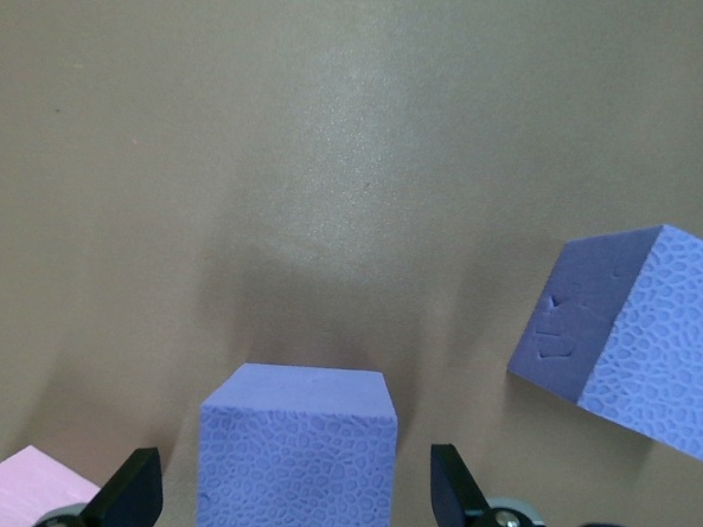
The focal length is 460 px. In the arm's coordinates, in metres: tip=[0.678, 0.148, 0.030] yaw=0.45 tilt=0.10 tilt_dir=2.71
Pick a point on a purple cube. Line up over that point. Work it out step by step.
Purple cube: pixel (298, 462)
Going straight down, the gripper lands at: (296, 452)
Offset right in the picture ~ 0.003 m
Offset up in the picture ~ 0.007 m (as if seen from straight overhead; perspective puts the point's pixel below the landing spot)
Picture right, in the arm's axes = (cos(yaw), sin(yaw)) = (cos(0.45), sin(0.45)) = (0.900, 0.435)
Picture up, in the arm's axes = (-sin(yaw), cos(yaw)) = (-0.435, 0.900)
Move = offset right * picture right + offset up * picture up = 0.003 * (0.900, 0.435) + 0.007 * (-0.435, 0.900) = (0.000, 0.008) m
Goal = tip + move = (0.678, 0.148) + (0.000, 0.008) = (0.678, 0.156) m
Distance to move = sqrt(0.000**2 + 0.008**2) = 0.008 m
Already lined up (within 0.02 m)? 0.008 < 0.02, so yes
